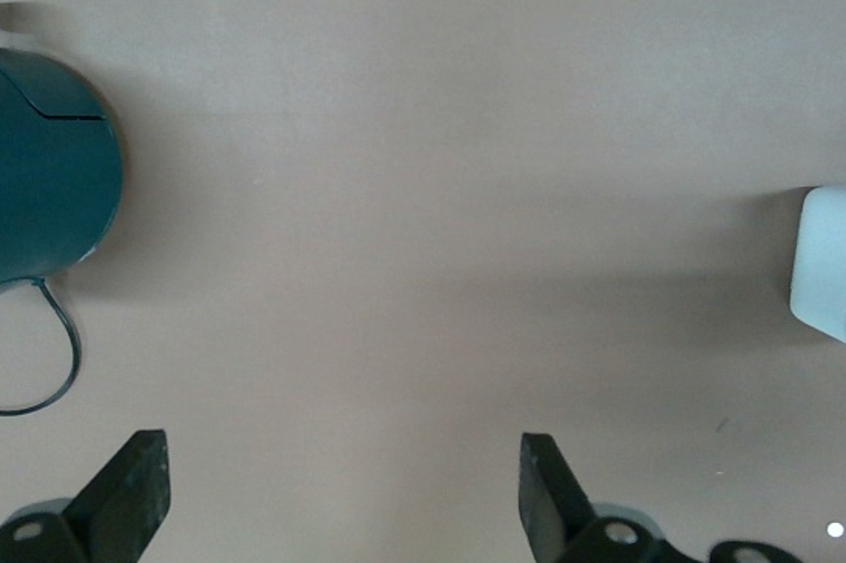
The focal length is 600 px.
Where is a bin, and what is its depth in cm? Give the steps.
Location: (834, 264)
Edge pixels: (829, 187), (829, 335)
Size in the image = 335 - 187 = 148 px
Actual size: about 14.2 cm
Depth = focal length * actual size / size in the image = 600 * 14.2 / 148 = 57.6 cm
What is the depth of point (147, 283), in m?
0.644
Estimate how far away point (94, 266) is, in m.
0.642
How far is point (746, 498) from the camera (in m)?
0.673
